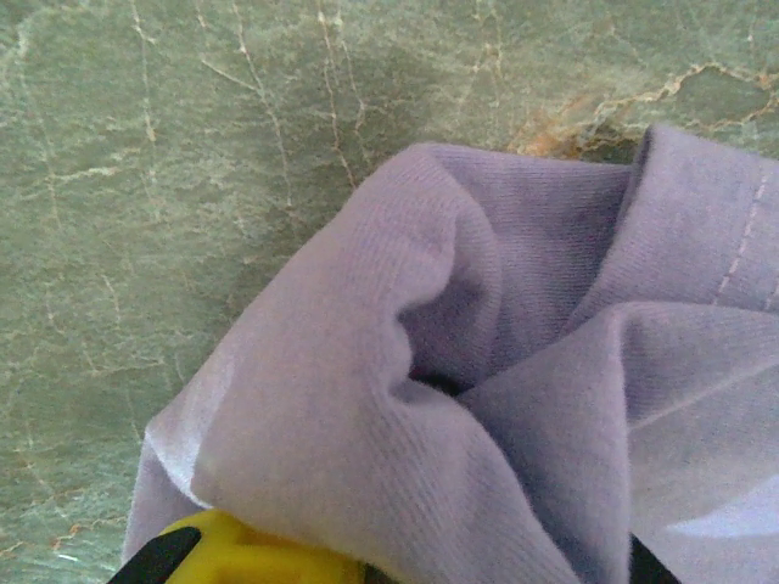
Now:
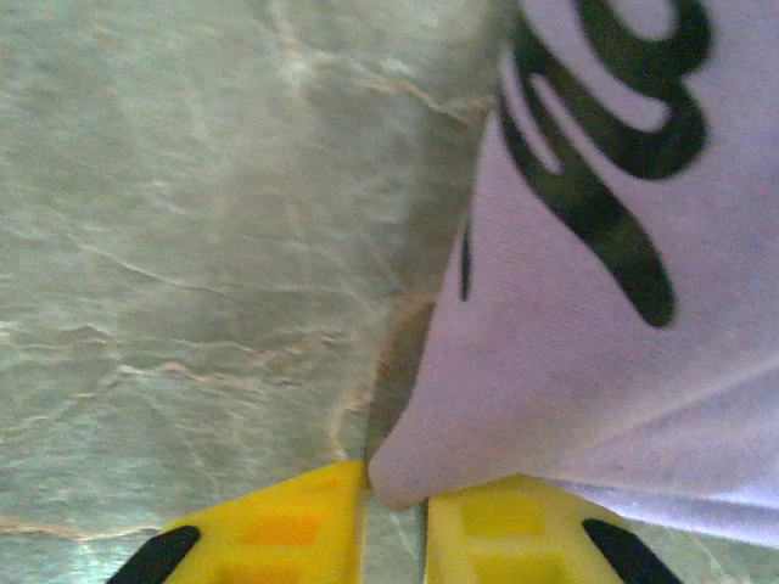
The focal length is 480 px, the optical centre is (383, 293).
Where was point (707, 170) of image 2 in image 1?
out of view
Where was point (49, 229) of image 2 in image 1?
out of view
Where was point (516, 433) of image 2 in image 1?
out of view
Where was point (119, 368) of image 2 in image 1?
out of view
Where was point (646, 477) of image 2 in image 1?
out of view
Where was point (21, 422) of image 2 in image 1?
out of view
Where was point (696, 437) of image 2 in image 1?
out of view
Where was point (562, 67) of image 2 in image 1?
out of view
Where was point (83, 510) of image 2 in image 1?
out of view
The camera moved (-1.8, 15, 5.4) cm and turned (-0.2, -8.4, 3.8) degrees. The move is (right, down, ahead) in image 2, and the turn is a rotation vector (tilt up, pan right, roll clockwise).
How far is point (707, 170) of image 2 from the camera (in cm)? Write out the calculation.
Match in image 1: out of view, so can't triangulate
Depth: about 6.9 cm
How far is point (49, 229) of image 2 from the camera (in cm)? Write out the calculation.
Match in image 1: out of view, so can't triangulate
Depth: about 8.0 cm
